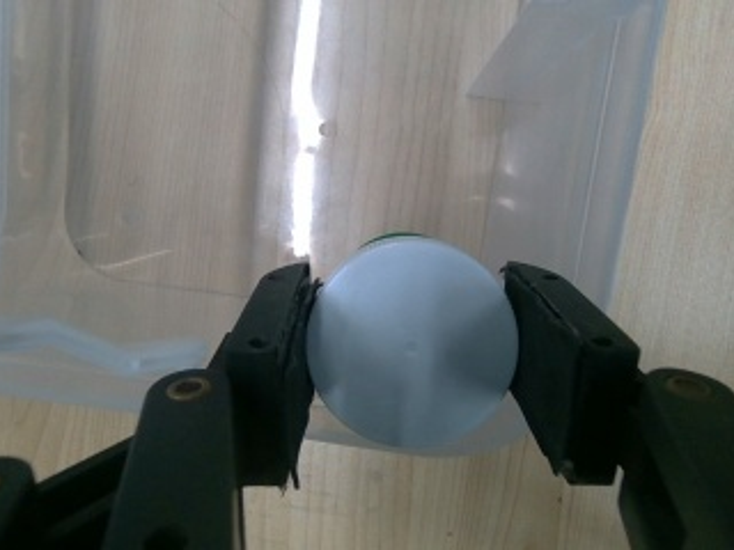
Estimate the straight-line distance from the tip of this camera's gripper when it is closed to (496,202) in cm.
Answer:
10.4

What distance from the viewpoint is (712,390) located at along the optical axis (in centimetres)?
6.9

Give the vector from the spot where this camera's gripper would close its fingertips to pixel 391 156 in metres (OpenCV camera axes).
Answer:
(0.002, -0.055, 0.086)

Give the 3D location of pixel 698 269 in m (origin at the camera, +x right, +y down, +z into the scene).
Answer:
(0.134, -0.002, 0.202)

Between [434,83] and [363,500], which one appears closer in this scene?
[434,83]

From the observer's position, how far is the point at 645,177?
19.8cm

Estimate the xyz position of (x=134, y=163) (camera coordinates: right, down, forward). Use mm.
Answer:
(-96, -46, 203)

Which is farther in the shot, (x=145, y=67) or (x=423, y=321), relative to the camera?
(x=145, y=67)

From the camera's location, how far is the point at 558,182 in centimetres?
19.9

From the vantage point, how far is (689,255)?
0.660 ft

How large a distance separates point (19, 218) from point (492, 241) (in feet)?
0.652

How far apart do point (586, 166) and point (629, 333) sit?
7.1 centimetres

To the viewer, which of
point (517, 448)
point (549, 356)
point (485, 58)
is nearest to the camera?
point (549, 356)

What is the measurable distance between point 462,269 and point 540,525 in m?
0.184

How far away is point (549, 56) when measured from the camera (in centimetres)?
19.2

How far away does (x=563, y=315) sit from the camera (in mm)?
81

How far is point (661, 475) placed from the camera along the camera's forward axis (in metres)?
0.061

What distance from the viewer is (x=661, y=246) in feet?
0.660

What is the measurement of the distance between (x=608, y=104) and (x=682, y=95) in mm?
28

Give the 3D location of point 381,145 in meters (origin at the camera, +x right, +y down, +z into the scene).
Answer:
(0.006, -0.052, 0.199)

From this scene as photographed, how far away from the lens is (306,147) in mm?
200

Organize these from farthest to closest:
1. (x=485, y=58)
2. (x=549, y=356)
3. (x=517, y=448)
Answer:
(x=517, y=448) > (x=485, y=58) > (x=549, y=356)

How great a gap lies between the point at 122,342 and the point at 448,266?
17.8 centimetres

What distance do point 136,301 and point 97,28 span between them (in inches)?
4.38

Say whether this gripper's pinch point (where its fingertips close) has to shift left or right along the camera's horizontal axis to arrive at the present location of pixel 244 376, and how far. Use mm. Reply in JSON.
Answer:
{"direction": "left", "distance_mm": 26}

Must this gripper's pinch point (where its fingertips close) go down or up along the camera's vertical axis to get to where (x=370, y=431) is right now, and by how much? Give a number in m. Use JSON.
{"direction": "down", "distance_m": 0.020}
